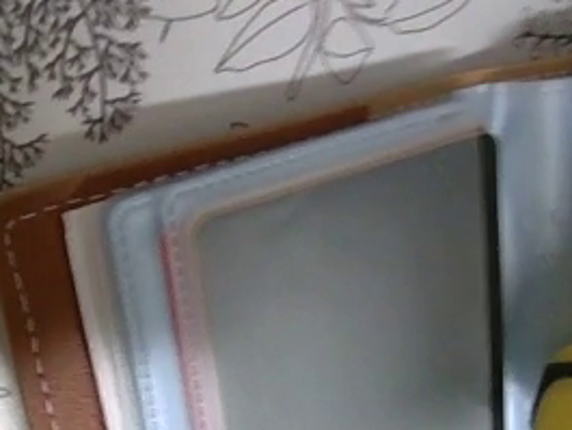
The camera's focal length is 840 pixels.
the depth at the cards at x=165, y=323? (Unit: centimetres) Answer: 11.8 cm
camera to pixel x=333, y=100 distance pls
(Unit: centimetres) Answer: 12.9 cm
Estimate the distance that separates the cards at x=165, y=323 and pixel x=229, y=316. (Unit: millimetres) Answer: 10 mm
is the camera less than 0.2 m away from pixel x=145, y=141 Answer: Yes
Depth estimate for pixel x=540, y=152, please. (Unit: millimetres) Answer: 145 mm
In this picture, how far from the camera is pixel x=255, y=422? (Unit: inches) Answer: 5.1 in
